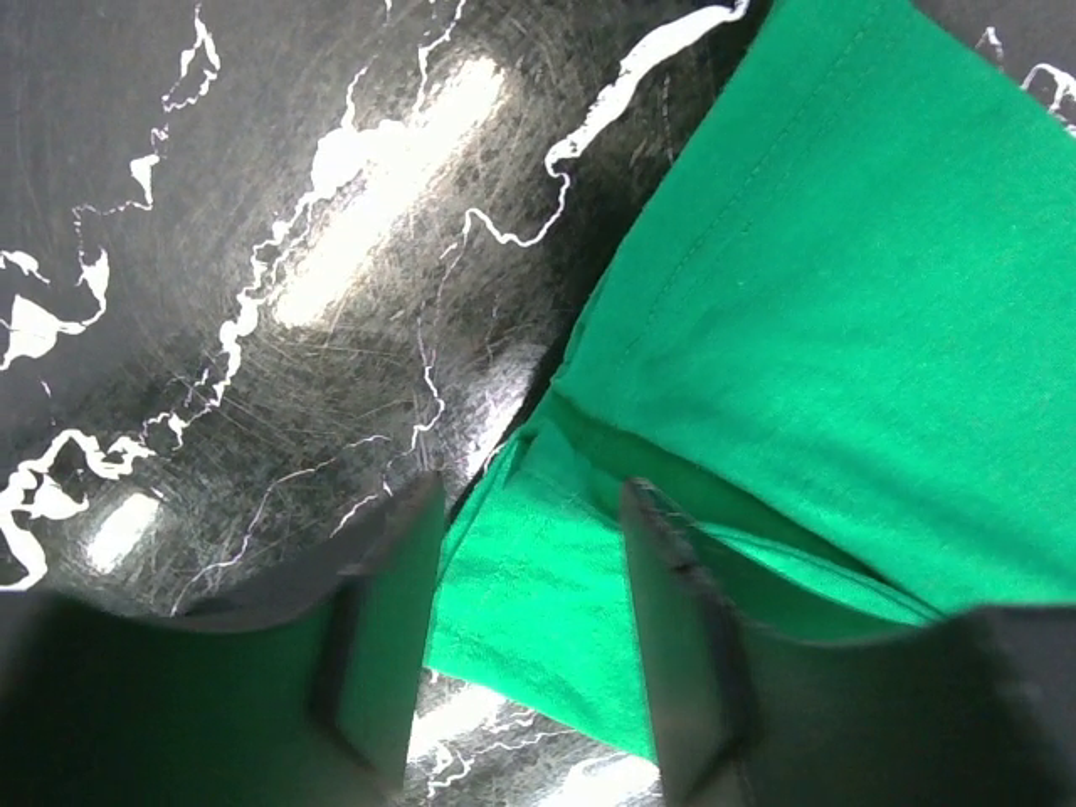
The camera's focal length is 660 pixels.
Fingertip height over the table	1.4 inches
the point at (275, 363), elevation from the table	0.0 inches
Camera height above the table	6.2 inches
